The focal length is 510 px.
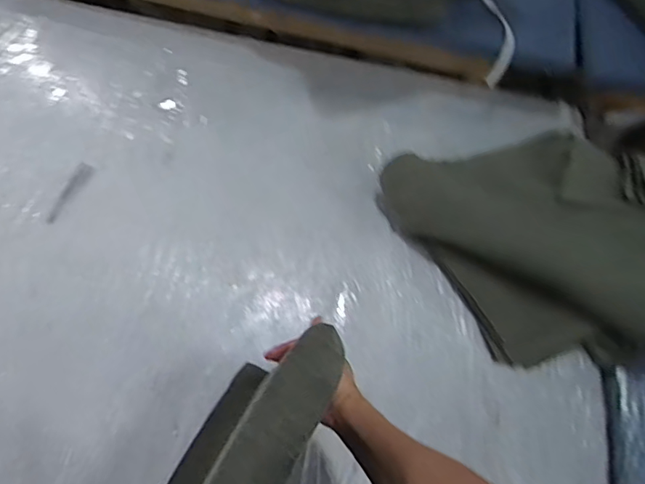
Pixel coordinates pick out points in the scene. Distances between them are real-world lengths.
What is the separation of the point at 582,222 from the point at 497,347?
11.10 inches

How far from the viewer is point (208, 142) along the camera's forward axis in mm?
1096

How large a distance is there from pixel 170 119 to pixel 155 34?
272mm

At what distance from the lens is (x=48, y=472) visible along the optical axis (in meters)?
0.760

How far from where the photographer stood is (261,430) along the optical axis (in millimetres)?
472

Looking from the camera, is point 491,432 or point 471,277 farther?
point 471,277

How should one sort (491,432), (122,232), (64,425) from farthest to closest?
(122,232) → (491,432) → (64,425)

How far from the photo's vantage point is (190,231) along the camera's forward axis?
100.9cm

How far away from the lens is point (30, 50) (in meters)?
1.181

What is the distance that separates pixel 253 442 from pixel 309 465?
38.1 centimetres

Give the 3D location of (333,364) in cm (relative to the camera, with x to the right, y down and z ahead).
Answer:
(0.9, 12.6, 52.7)

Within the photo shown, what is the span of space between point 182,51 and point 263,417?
1.000m

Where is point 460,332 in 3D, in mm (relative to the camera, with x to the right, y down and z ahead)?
(247, 166, 963)

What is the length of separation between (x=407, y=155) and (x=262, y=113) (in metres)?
0.334

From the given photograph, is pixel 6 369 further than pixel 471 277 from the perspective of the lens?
No

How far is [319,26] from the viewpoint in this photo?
1.298 metres

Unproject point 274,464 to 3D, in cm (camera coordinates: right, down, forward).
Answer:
(-4.6, 20.2, 45.9)

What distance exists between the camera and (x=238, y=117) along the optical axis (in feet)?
3.671

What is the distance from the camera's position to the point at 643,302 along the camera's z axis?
92.7 cm

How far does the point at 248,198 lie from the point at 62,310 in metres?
0.423

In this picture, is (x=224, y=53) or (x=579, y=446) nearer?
(x=579, y=446)

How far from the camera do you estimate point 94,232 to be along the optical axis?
986 millimetres

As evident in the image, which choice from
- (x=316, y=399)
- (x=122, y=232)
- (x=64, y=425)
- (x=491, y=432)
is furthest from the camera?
(x=122, y=232)
